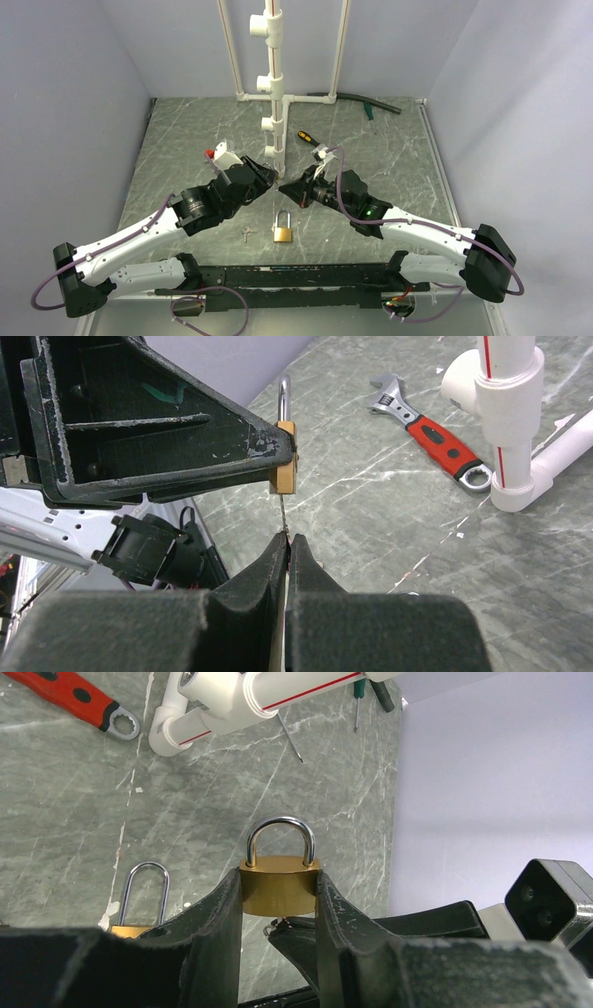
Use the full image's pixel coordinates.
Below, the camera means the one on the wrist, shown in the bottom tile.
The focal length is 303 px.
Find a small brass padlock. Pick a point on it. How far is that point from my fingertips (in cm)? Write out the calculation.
Where the fingertips would meet: pixel (283, 877), depth ~ 14.9 cm
Small brass padlock: pixel (280, 894), depth ~ 13.1 cm
Forward = object depth - fingertip depth = 13.1 - 14.9 = -1.8 cm
Right of the fingertips ~ -0.1 cm
Down from the fingertips ~ 0.6 cm
Straight-line distance = sqrt(forward**2 + right**2 + down**2) = sqrt((-1.8)**2 + (-0.1)**2 + 0.6**2) = 1.9 cm
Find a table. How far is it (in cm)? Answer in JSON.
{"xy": [84, 812], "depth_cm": 28.9}
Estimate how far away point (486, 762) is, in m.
0.686
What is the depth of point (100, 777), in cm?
29.9
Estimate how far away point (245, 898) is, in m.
0.138
